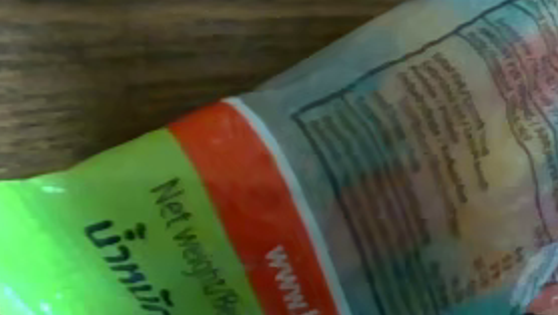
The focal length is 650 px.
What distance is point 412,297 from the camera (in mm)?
86

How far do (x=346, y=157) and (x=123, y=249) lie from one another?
28 millimetres

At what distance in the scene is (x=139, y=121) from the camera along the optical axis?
8.2cm

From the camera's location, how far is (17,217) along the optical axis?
7.0 cm

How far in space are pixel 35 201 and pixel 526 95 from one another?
0.216 feet

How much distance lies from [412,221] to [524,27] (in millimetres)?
33

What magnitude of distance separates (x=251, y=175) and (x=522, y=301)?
5.3 centimetres

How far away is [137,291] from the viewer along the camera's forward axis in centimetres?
7.5

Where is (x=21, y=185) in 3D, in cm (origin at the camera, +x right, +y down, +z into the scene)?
(-2.8, 0.3, 7.0)

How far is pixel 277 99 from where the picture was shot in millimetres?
79

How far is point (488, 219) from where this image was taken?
90 millimetres

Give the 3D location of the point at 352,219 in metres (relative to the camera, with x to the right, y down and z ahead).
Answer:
(0.009, 0.008, 0.079)

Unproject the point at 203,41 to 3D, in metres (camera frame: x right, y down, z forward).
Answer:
(-0.010, -0.015, 0.084)

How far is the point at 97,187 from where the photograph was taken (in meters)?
0.070

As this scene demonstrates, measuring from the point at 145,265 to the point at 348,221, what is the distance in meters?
0.025

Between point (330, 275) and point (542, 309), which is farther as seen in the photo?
point (542, 309)

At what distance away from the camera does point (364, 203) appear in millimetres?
80

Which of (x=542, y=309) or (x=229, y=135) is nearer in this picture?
(x=229, y=135)

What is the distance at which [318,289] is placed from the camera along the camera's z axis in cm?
8.0

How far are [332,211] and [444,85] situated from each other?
0.023 meters
